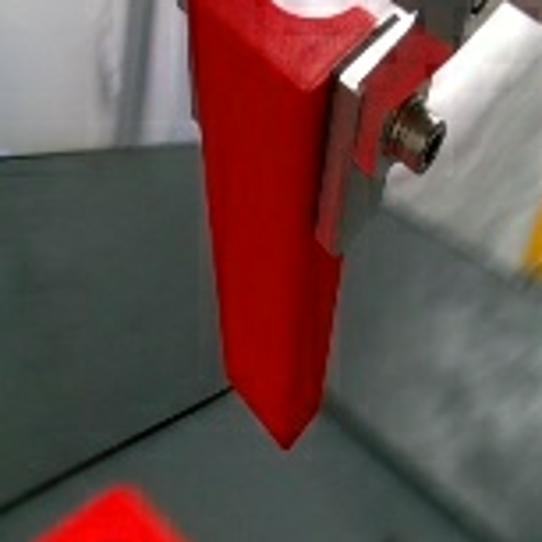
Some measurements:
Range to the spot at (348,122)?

113 mm

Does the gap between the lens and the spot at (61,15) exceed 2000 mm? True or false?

false

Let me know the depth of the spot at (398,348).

623 mm

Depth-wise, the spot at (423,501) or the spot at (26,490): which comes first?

the spot at (26,490)

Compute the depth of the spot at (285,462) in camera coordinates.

541 mm

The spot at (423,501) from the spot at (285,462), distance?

140 mm

